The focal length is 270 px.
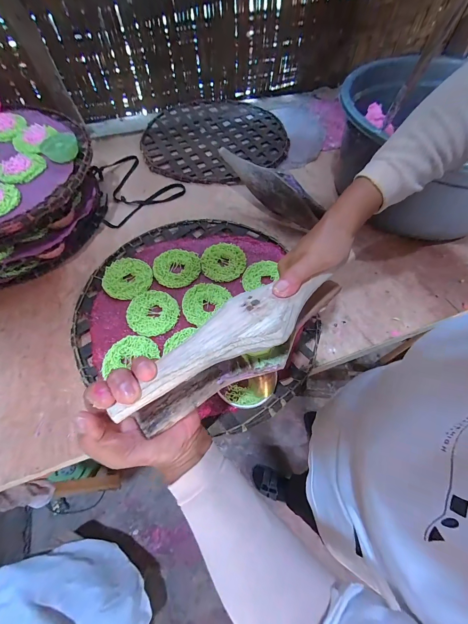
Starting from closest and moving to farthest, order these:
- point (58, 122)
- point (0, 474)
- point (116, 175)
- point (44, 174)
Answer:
point (0, 474), point (44, 174), point (58, 122), point (116, 175)

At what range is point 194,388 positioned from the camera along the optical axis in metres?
0.257

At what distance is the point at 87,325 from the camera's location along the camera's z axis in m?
0.409

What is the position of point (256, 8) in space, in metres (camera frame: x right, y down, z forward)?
(0.058, -0.765, 0.670)

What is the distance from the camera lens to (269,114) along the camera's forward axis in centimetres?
75.3

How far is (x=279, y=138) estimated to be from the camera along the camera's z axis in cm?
69.1

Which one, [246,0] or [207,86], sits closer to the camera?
[246,0]

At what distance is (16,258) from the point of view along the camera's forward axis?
1.414 ft

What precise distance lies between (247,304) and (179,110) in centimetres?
80.1

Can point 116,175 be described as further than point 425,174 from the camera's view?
Yes

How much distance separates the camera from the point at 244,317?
0.235 meters

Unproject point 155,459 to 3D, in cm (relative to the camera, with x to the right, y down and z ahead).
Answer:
(-6.8, 12.8, 23.1)

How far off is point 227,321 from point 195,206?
411mm

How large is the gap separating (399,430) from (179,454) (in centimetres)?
20.0

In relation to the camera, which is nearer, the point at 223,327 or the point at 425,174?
the point at 223,327

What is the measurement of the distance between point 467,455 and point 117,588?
1062 mm

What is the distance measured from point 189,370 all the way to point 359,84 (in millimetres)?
681

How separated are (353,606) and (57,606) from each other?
0.902 meters

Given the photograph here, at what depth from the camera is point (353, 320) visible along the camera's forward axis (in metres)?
0.436

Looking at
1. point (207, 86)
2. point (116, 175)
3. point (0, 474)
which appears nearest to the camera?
point (0, 474)

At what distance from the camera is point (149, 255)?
18.97 inches

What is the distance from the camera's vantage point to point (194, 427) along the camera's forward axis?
0.259 meters

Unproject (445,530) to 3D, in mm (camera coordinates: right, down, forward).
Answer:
(137, 142, 172)
